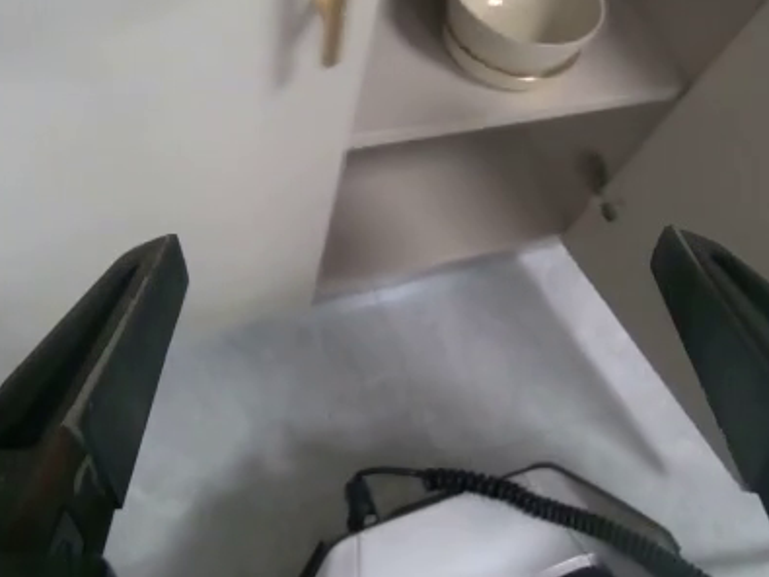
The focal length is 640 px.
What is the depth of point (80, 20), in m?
0.334
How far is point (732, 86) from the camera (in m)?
0.632
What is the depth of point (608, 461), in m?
0.895
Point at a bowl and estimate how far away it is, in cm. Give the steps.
Location: (526, 2)
Edge pixels: (449, 3), (606, 10)
Size in the image = √((606 - 449)² + (10 - 3)²) = 157 px
Physical size ≈ 15.2 cm
Depth = focal length · physical size / size in the image = 640 · 15.2 / 157 = 62.0 cm
